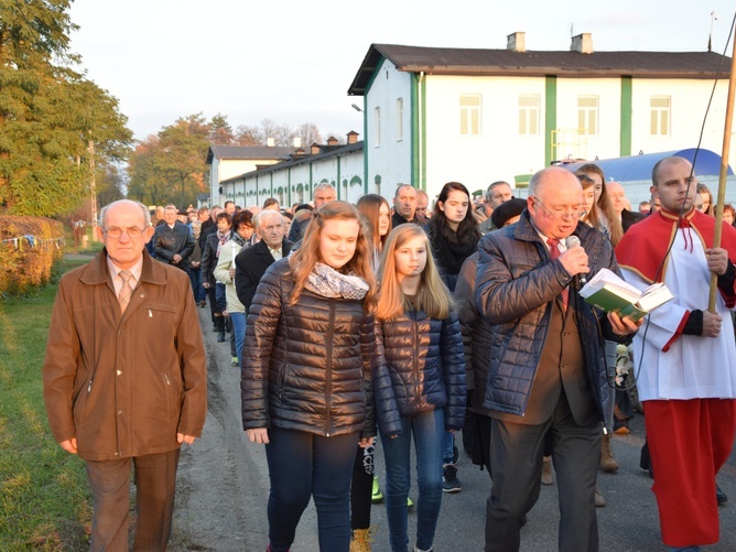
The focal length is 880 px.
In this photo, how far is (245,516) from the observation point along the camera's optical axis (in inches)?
228

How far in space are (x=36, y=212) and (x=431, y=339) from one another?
2827 cm

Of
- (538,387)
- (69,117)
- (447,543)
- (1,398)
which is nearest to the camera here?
(538,387)

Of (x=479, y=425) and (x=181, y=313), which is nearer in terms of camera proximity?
(x=181, y=313)

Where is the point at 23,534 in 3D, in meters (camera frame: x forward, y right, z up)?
(5.06, -1.97, -1.48)

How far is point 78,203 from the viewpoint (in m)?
32.1

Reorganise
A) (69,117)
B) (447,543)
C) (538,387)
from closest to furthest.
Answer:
1. (538,387)
2. (447,543)
3. (69,117)

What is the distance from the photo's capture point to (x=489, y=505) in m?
4.35

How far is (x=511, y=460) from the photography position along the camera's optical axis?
4.25 meters

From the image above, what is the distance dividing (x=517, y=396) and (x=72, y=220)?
52.5 metres

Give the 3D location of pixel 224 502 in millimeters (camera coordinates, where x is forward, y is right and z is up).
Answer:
(6070, -992, -1566)

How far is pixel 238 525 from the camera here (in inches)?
221

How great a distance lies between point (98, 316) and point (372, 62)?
35.1 meters

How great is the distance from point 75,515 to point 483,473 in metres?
3.01

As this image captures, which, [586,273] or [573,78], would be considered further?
[573,78]

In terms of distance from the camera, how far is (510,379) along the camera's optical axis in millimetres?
4114

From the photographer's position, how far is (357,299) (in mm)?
4407

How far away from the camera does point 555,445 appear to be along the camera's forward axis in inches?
168

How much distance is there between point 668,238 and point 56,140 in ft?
93.6

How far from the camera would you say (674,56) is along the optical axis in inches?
1515

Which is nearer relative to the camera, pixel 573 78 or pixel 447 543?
pixel 447 543

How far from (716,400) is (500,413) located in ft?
4.82

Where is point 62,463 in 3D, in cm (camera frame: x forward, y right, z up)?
(665, -231, -141)
